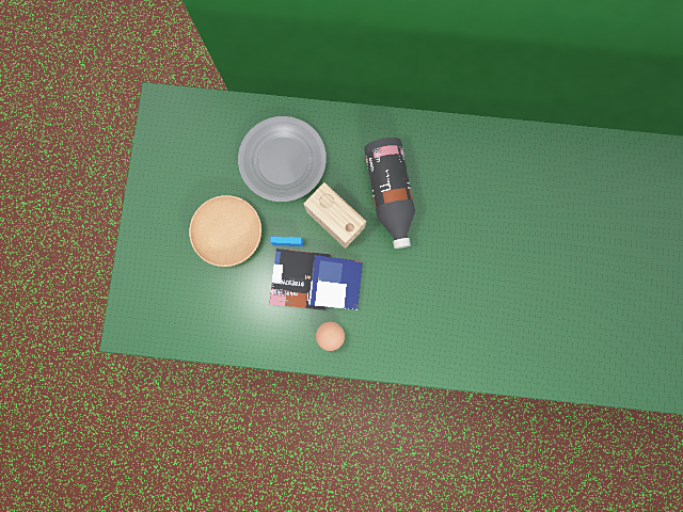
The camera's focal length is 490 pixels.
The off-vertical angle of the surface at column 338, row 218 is 90 degrees.
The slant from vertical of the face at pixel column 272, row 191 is 68 degrees.
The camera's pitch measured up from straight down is 7 degrees.
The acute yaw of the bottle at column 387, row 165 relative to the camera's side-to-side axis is 80 degrees.
